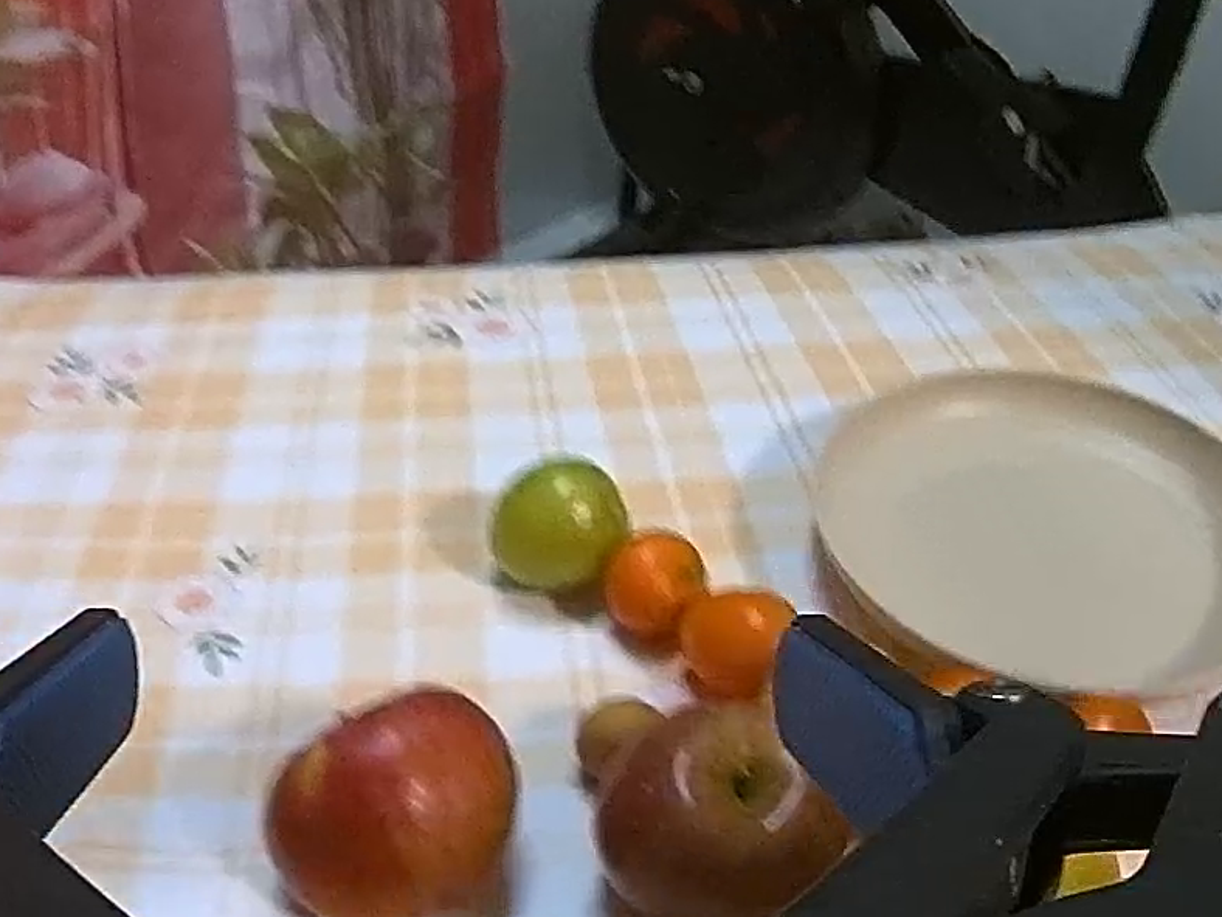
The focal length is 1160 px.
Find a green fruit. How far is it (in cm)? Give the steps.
Pixel: (555, 519)
Edge pixels: (517, 584), (596, 465)
Span in pixels = √((596 − 517)² + (584 − 465)²) = 143 px
Real span ≈ 4.9 cm
Depth = focal length × real span / span in pixels = 1160 × 4.9 / 143 = 39.7 cm
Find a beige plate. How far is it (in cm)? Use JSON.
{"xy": [1056, 532], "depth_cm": 39.7}
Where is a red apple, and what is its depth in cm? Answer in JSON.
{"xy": [393, 820], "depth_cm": 26.3}
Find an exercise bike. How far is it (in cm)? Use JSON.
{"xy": [754, 98], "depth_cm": 147.7}
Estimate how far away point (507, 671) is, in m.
0.371
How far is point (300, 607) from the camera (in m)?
0.401
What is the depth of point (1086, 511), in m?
0.406
